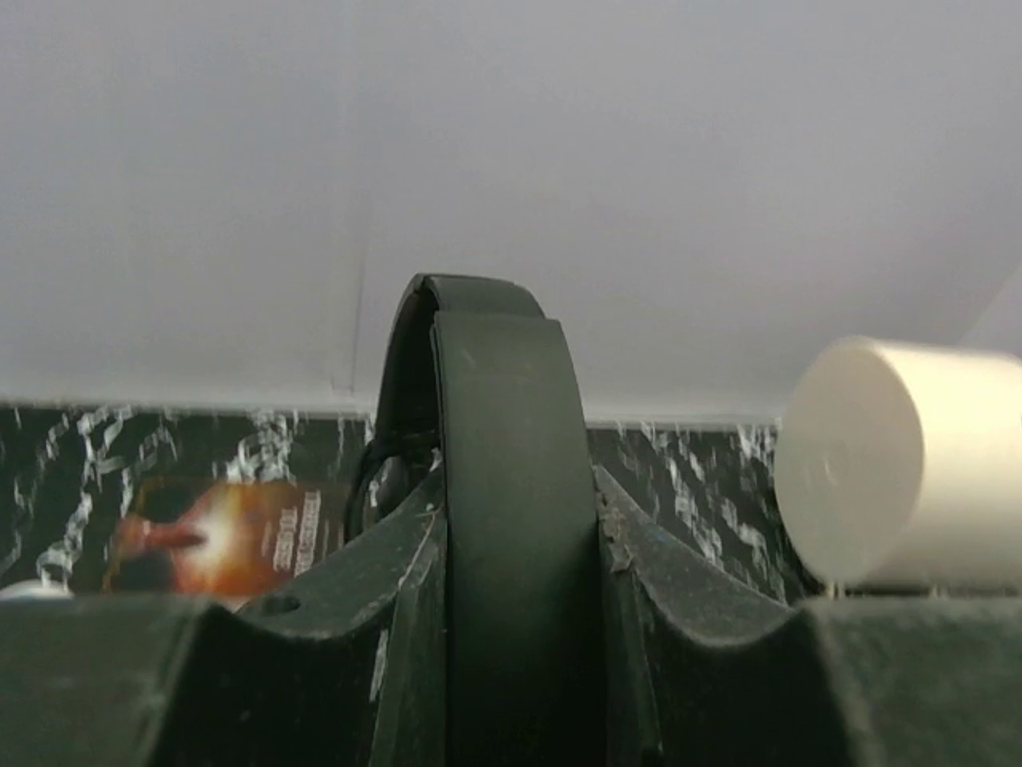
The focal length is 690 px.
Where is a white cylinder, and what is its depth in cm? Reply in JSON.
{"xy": [931, 462], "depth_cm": 57.3}
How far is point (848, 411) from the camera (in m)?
0.679
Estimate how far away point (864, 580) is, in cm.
64.3
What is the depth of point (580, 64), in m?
0.614
